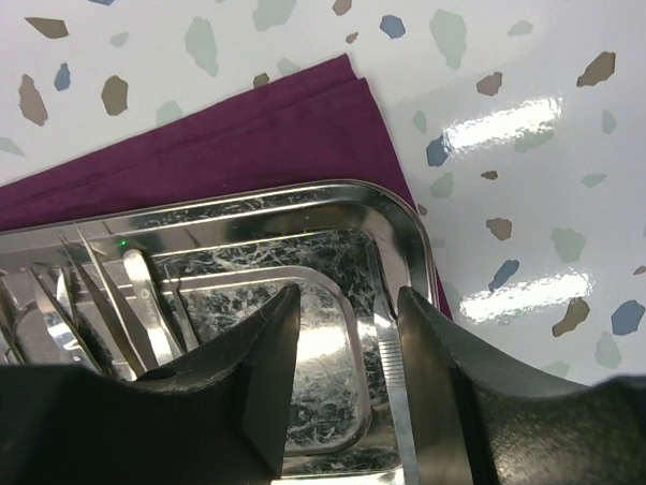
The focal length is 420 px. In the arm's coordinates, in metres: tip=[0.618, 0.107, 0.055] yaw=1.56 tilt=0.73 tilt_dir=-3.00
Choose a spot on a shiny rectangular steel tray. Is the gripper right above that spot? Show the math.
Shiny rectangular steel tray: at (344, 239)
Going straight down, the gripper lands at: (357, 277)
Gap right in the image: about -0.005 m
Gap up in the image: about 0.017 m
Image right, in the arm's axes = (cos(yaw), sin(yaw)) = (cos(1.56), sin(1.56)) = (0.011, 1.000)
Image up, in the arm's axes = (-sin(yaw), cos(yaw)) = (-1.000, 0.011)
Move = gap right * image right + gap up * image up = -0.005 * (0.011, 1.000) + 0.017 * (-1.000, 0.011) = (-0.017, -0.005) m
New position = tip + move = (0.618, 0.107) + (-0.017, -0.005) = (0.601, 0.102) m
Distance to move = sqrt((-0.017)^2 + (-0.005)^2) = 0.018 m
Lined up (within 0.02 m)? 0.018 < 0.02, so yes
